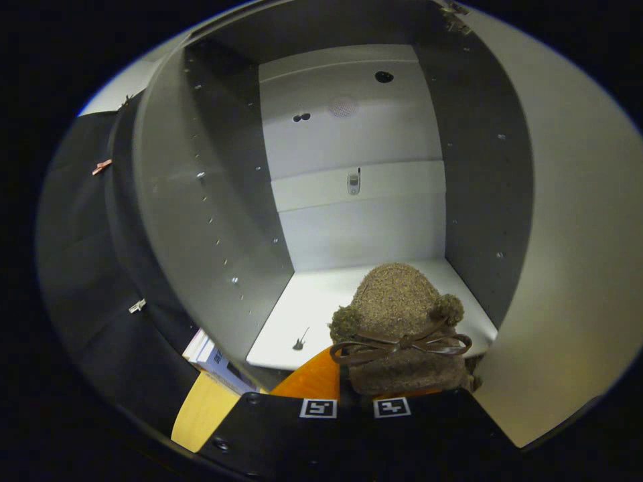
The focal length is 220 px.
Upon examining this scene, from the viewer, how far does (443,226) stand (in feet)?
1.341

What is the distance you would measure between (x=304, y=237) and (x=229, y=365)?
39.2 centimetres

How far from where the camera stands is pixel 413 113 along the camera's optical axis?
1.068 feet

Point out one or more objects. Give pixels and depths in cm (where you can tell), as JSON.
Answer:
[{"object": "brown fuzzy shoe", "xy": [400, 314]}, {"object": "pale back panel", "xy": [358, 133], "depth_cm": 36.9}]

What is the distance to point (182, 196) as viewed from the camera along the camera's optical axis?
0.213 metres

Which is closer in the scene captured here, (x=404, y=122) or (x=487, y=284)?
(x=487, y=284)

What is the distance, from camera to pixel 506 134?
0.462 ft

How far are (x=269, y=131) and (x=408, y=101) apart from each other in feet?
0.939

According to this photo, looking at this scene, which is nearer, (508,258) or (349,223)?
(508,258)

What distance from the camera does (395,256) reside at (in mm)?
463

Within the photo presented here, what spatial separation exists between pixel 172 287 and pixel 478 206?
1.302 feet

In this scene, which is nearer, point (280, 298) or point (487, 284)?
point (487, 284)

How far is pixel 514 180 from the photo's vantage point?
15.2 cm

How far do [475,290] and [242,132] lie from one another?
1.656 feet

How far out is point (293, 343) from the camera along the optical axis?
28.5 cm

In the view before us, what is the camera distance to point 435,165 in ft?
1.181

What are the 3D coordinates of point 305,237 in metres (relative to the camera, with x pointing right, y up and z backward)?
(-0.037, 0.008, -0.487)

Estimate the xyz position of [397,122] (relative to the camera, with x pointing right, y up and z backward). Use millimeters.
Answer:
(132, 262, -342)
